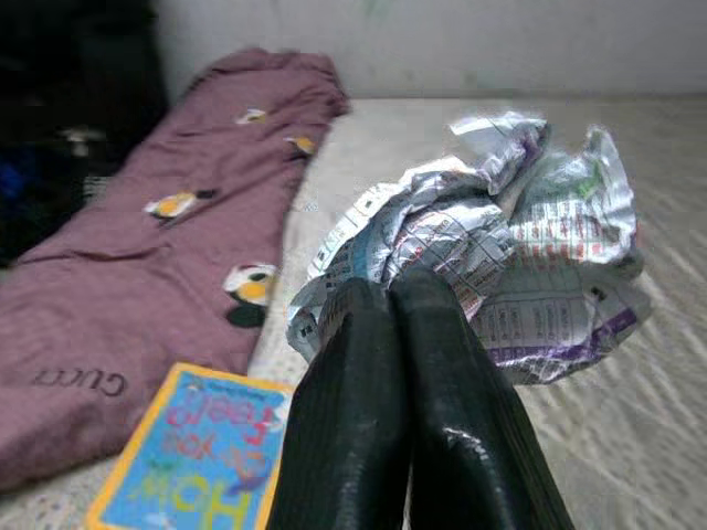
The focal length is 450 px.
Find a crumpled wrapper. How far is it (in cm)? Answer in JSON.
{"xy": [502, 250], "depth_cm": 12.1}
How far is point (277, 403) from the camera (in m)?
0.489
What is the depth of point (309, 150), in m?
1.021
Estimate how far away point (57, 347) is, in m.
0.524
